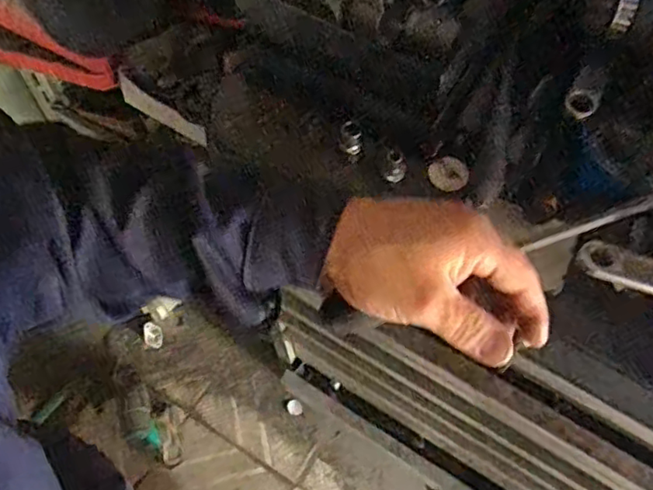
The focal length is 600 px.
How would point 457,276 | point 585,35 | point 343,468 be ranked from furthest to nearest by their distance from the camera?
point 343,468, point 585,35, point 457,276

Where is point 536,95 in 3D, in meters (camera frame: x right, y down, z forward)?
(0.180, -0.128, 0.506)

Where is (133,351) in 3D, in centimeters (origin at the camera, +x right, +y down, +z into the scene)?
(-49.6, 27.4, 155.9)

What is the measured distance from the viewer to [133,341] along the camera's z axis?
61.50 inches

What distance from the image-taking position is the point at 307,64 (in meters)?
0.51

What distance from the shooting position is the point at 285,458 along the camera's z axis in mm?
1410

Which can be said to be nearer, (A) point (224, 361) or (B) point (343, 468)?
(B) point (343, 468)

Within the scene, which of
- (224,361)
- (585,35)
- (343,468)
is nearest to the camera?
(585,35)

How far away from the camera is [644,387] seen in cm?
47.2

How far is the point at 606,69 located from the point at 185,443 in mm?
1249

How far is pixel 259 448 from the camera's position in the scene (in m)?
1.42

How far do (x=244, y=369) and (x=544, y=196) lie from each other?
1145 mm

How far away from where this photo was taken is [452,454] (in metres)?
1.01

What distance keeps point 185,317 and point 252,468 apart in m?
0.41

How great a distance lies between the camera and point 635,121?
0.47m

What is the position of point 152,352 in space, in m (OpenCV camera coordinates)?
(-0.449, 0.277, 1.560)

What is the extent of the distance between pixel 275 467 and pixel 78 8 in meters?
1.05

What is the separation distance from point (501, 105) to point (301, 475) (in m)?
1.12

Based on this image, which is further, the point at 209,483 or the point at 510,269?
the point at 209,483

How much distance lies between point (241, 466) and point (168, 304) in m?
0.44

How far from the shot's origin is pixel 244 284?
14.39 inches

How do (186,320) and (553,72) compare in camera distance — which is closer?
(553,72)

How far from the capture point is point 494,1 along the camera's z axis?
50.2cm
